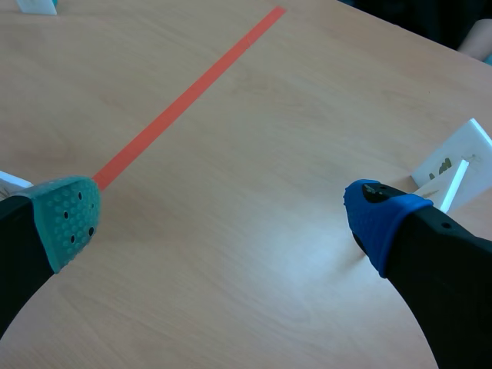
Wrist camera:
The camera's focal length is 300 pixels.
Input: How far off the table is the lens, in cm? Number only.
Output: 30.2
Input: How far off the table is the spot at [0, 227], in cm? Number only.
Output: 22.6
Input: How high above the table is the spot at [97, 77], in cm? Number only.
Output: 0.0
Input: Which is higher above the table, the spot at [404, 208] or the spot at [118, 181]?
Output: spot at [404, 208]
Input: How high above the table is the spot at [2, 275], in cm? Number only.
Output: 21.9
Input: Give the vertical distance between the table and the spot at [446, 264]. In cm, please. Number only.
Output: 23.8
